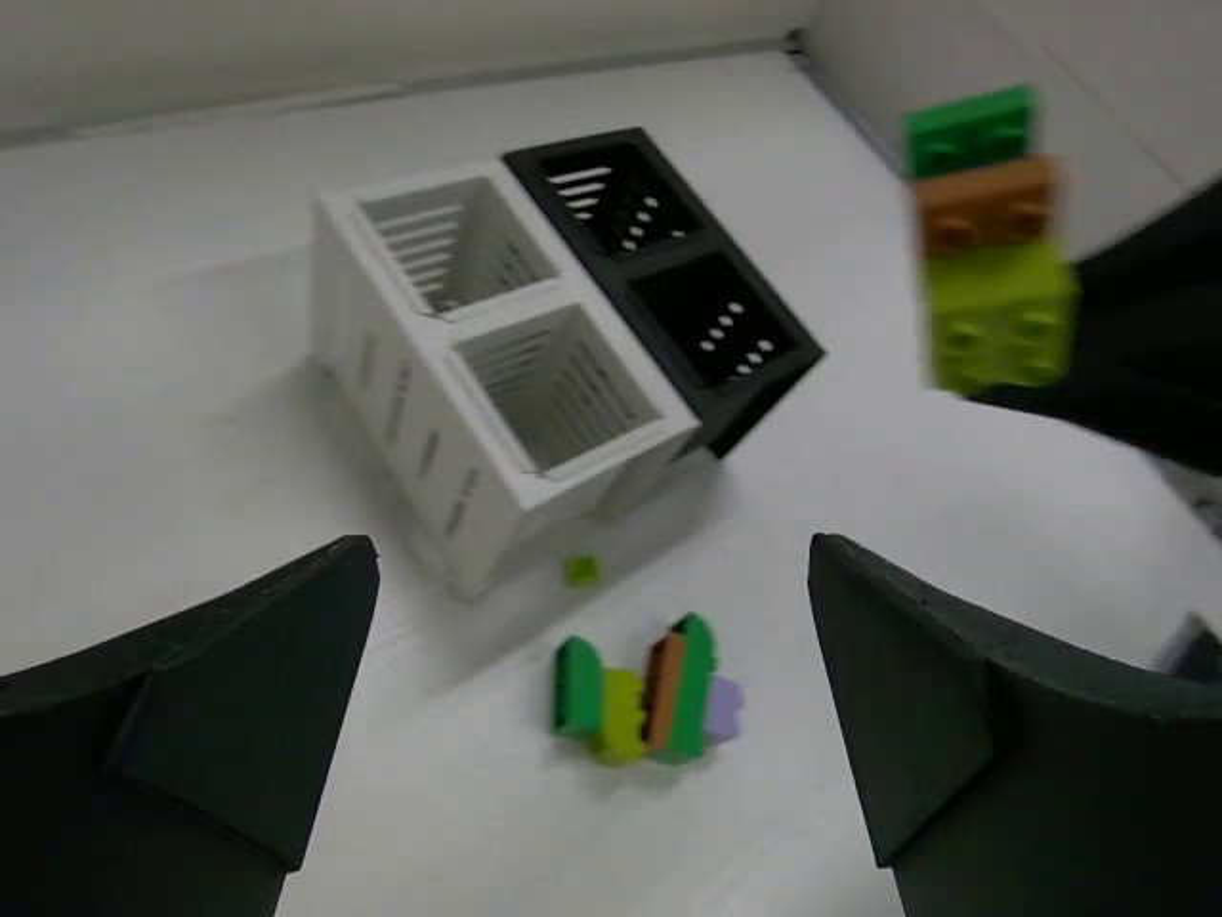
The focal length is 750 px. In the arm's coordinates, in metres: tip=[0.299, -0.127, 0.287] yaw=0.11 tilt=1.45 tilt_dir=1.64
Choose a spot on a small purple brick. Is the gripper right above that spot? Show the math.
Small purple brick: at (728, 698)
Where the gripper would land: (423, 778)
Gap right in the picture ~ 0.158 m
Gap up in the picture ~ 0.046 m
Picture right, in the arm's axes = (cos(yaw), sin(yaw)) = (cos(0.11), sin(0.11)) = (0.994, 0.110)
Picture up, in the arm's axes = (-sin(yaw), cos(yaw)) = (-0.110, 0.994)
Move = gap right * picture right + gap up * picture up = 0.158 * (0.994, 0.110) + 0.046 * (-0.110, 0.994) = (0.152, 0.063) m
Target = tip + move = (0.299, -0.127) + (0.152, 0.063) = (0.451, -0.064) m
Length of the move = sqrt(0.152**2 + 0.063**2) = 0.165 m
Lined up (within 0.02 m)? 0.165 >= 0.02, so no
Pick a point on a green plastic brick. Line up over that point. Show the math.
Green plastic brick: at (974, 132)
Where the gripper would land: (423, 778)
Gap right in the picture ~ 0.084 m
Gap up in the picture ~ 0.103 m
Picture right, in the arm's axes = (cos(yaw), sin(yaw)) = (cos(0.11), sin(0.11)) = (0.994, 0.110)
Picture up, in the arm's axes = (-sin(yaw), cos(yaw)) = (-0.110, 0.994)
Move = gap right * picture right + gap up * picture up = 0.084 * (0.994, 0.110) + 0.103 * (-0.110, 0.994) = (0.072, 0.112) m
Target = tip + move = (0.299, -0.127) + (0.072, 0.112) = (0.371, -0.015) m
Length of the move = sqrt(0.072**2 + 0.112**2) = 0.133 m
Lined up to begin with (within 0.02 m)? 0.133 >= 0.02, so no
